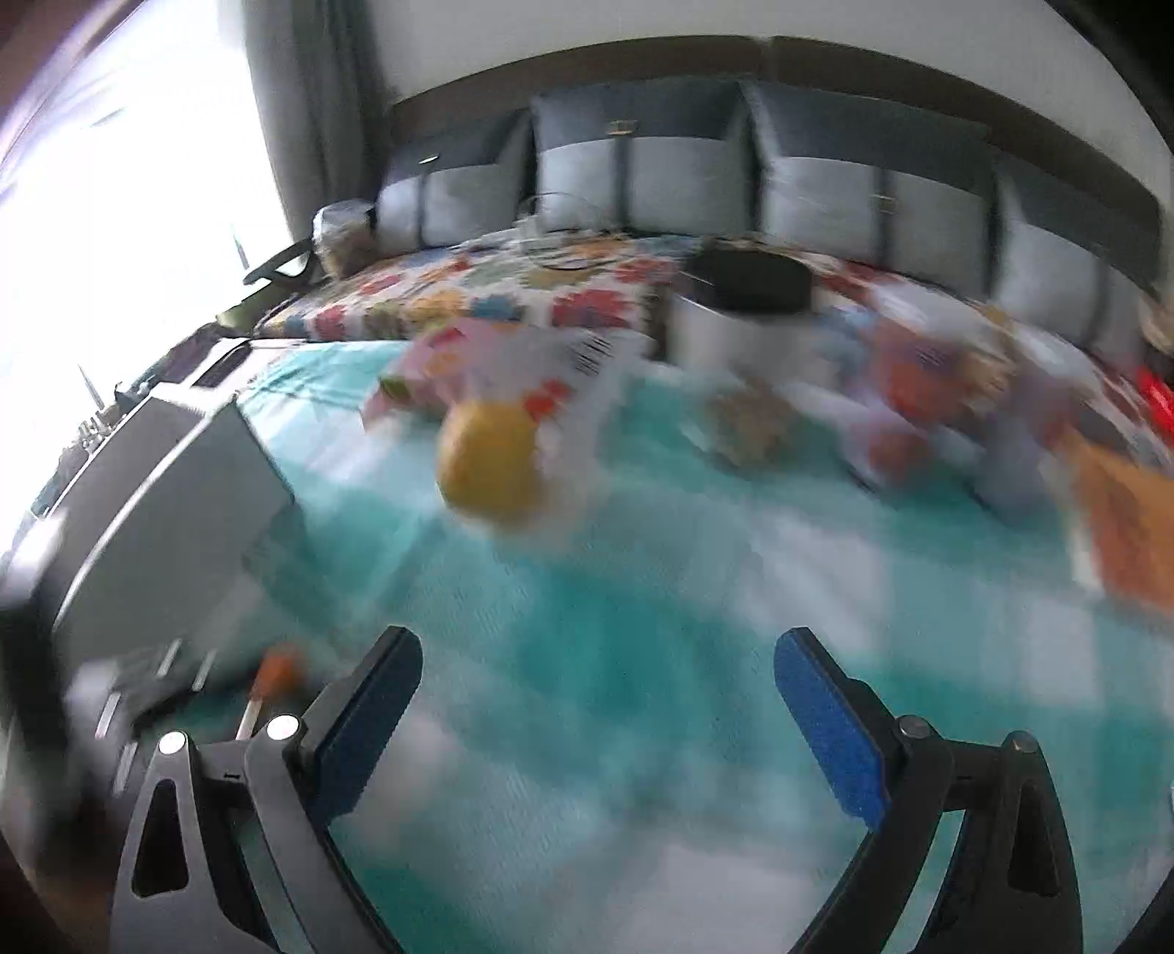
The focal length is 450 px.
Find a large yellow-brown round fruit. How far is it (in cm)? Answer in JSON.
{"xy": [486, 468], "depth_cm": 22.4}
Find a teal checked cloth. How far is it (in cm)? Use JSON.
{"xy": [596, 773], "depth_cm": 15.6}
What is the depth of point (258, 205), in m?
1.812
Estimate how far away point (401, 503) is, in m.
0.276
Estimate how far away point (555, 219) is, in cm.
93.0
